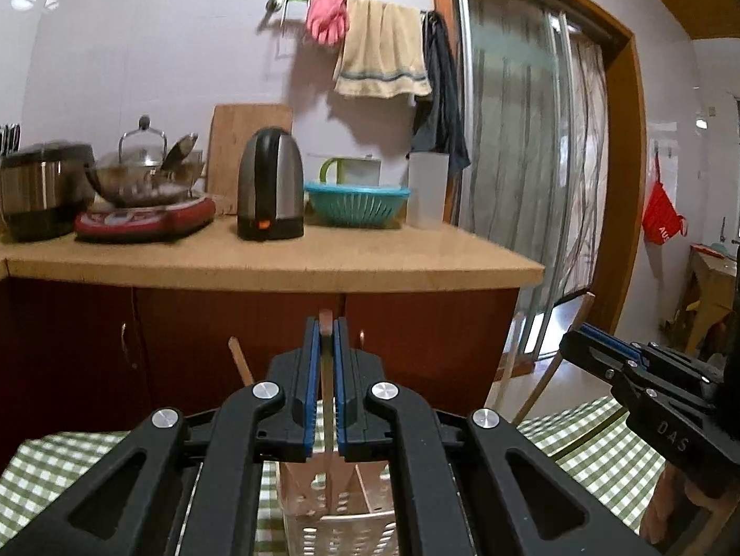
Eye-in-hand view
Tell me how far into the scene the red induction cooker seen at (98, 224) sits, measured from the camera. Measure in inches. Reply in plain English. From the viewpoint of this photo, the red induction cooker seen at (98, 224) is 22.1 in away.
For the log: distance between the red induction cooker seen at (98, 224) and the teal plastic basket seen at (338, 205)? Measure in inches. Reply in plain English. The segment joining the red induction cooker seen at (98, 224) and the teal plastic basket seen at (338, 205) has a length of 22.5 in.
